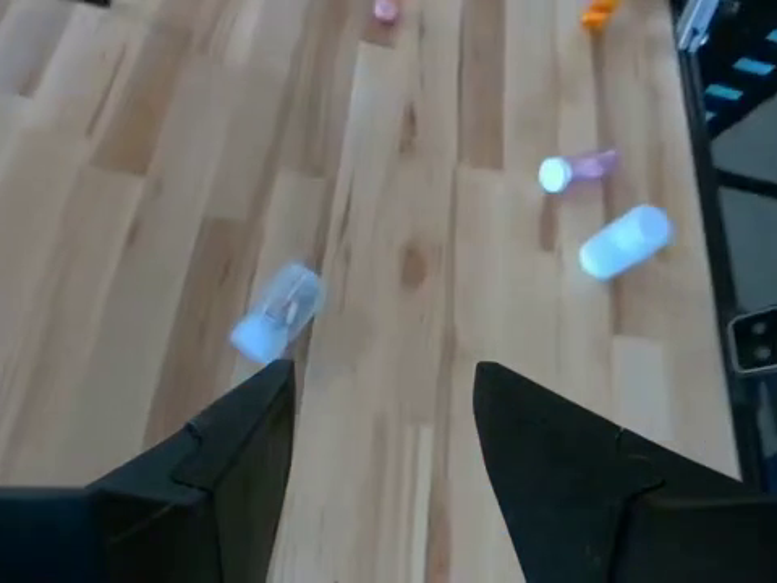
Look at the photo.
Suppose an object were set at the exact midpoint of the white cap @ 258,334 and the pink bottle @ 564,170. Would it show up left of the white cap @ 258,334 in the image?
No.

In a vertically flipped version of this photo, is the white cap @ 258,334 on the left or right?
Left.

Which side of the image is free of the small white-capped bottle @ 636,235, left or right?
Left.

